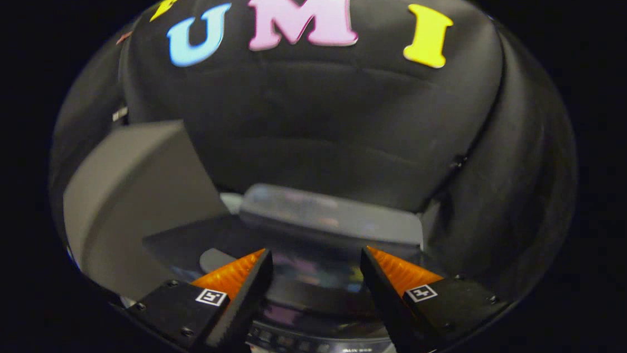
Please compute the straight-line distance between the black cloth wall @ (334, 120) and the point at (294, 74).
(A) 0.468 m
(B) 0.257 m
B
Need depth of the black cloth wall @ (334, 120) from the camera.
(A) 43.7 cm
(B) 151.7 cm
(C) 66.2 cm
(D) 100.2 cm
C
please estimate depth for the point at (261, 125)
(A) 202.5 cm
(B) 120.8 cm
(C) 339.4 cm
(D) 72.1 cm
D
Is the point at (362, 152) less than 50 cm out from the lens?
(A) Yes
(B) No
B
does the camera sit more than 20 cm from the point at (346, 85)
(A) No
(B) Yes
B
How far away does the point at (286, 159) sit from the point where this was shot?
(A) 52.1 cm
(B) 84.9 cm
B
